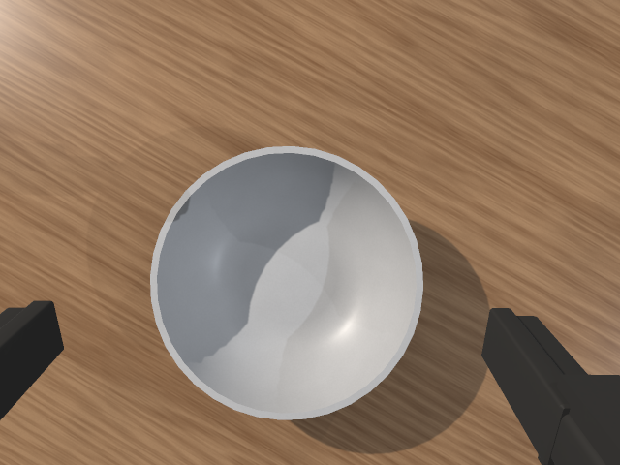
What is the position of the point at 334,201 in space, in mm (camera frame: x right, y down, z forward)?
(12, -15, 209)

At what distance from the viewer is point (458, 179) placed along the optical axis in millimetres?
221

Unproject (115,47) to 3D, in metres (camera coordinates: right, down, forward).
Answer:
(-0.101, -0.096, 0.224)

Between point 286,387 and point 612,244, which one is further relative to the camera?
point 612,244

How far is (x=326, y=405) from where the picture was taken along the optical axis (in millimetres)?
187

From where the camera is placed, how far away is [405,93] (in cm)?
22.2

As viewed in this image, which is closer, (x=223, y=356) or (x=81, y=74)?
(x=223, y=356)

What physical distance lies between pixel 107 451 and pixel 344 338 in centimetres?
13.5

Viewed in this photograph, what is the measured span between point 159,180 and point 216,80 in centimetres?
5.9

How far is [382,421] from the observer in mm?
219

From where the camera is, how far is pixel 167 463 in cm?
21.9

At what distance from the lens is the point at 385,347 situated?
194 millimetres

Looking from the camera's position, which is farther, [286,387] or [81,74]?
[81,74]

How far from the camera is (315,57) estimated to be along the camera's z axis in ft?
0.73

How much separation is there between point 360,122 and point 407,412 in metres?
0.15

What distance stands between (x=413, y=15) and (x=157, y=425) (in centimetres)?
24.8

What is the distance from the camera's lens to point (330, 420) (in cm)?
21.9
